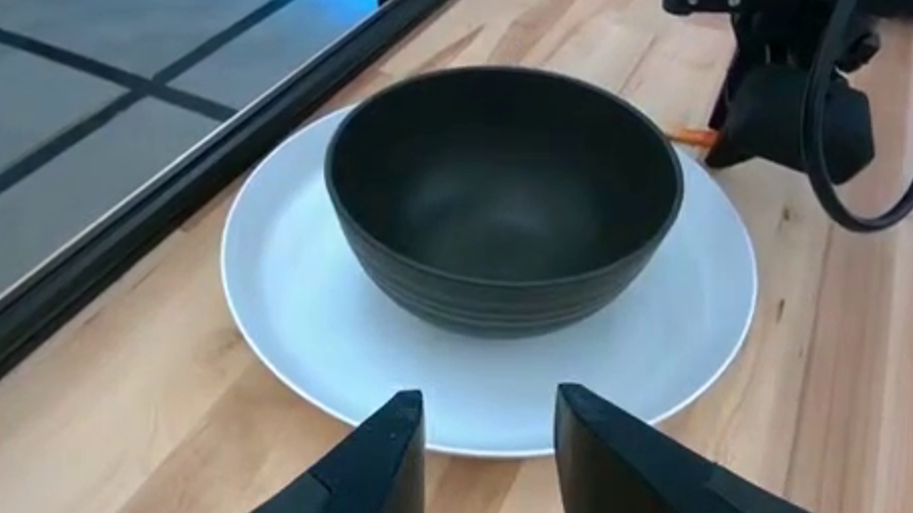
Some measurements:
(1) How much reach is still needed along the approach axis to get level with the bowl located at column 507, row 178? Answer in cm.
Solution: 24.4 centimeters
(2) In gripper terms, how much left/right and up/down until the tool tip points at the bowl? Answer in cm.
Solution: 3.1 centimeters right, then 0.1 centimeters up
(3) The white plate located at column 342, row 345 is to the right of the end effector, true? Return a boolean.
Solution: false
(4) How far in the gripper's pointing direction does the white plate lie beyond the fingertips? Answer in cm.
Solution: 17.6 centimeters
